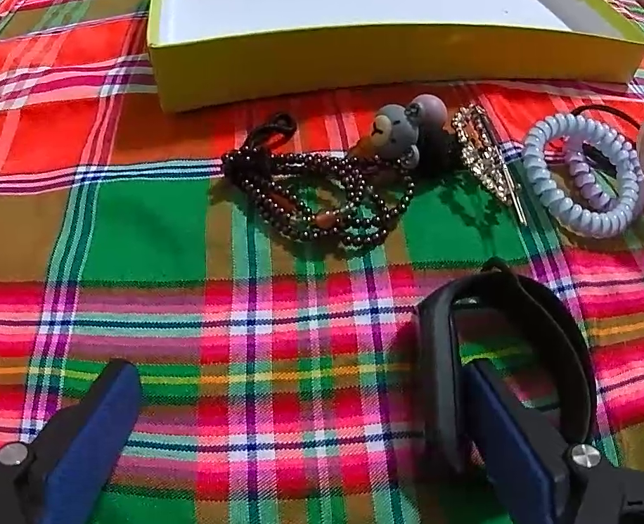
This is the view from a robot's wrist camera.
<question>How much distance separates the camera from point (x=39, y=375)? Roughly is fine. Don't use digits.</question>
<answer>Eleven centimetres.</answer>
<question>Is point (x=29, y=467) nearer the camera than point (x=125, y=204) is? Reply YES or NO.</question>
<answer>YES.</answer>
<question>Find the distance between point (x=144, y=278) and the camera. Roughly is fine. Don't use digits.</question>
<answer>Thirteen centimetres.</answer>
